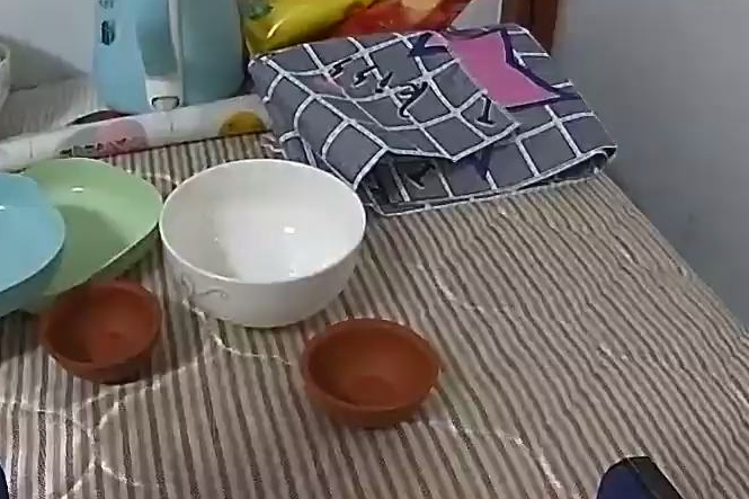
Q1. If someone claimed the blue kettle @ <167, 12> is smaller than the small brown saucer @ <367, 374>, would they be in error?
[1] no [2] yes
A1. 2

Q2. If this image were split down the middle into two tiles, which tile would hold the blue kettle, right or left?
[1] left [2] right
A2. 1

